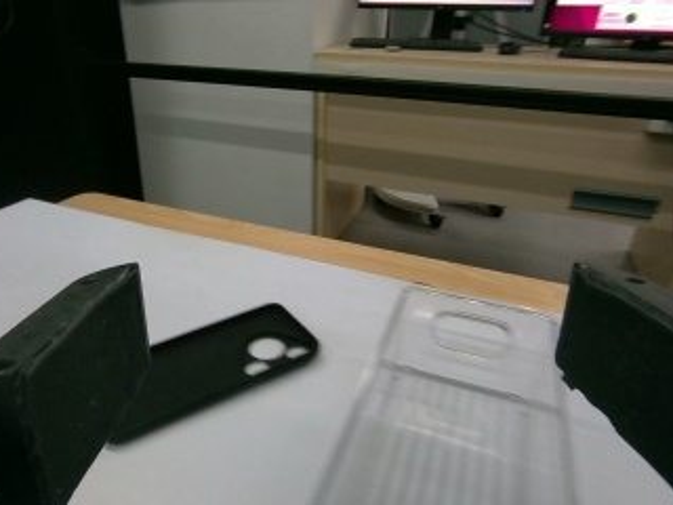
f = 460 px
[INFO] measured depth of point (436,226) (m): 2.06
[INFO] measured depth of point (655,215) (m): 1.32
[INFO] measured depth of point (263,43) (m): 1.41
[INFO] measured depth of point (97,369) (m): 0.07
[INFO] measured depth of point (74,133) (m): 1.44
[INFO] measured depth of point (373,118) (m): 1.46
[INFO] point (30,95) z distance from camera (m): 1.31
